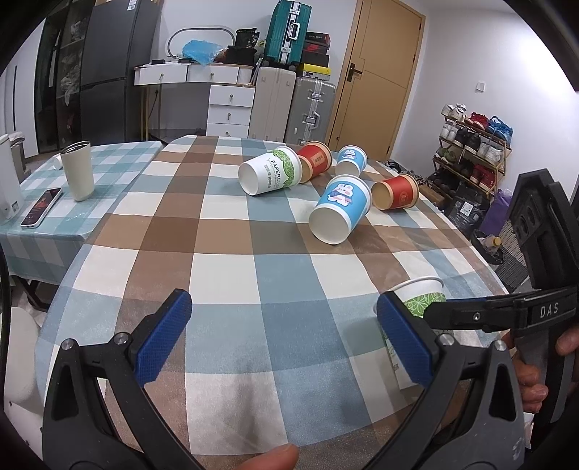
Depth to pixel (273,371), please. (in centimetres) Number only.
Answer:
14.7
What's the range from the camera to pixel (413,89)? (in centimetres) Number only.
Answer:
228.7
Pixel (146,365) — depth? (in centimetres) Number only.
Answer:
6.0
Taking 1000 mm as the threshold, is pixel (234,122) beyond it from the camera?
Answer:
Yes.
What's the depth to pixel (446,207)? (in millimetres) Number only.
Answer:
1549
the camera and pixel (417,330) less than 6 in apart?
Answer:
Yes.
